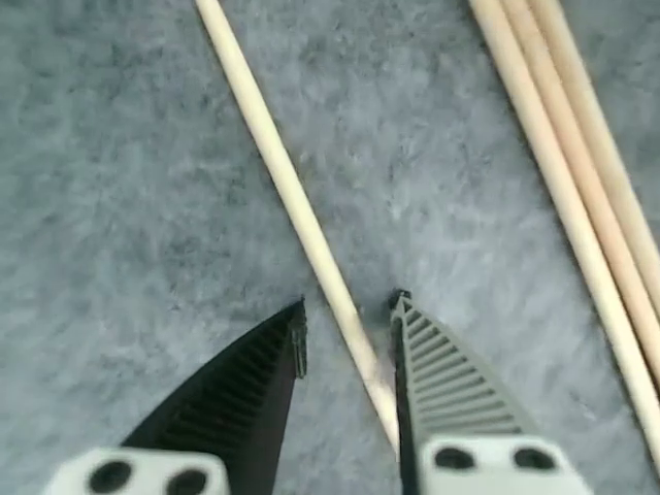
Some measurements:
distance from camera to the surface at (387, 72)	0.114 m
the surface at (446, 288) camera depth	0.124 m
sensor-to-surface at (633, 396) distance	0.129 m
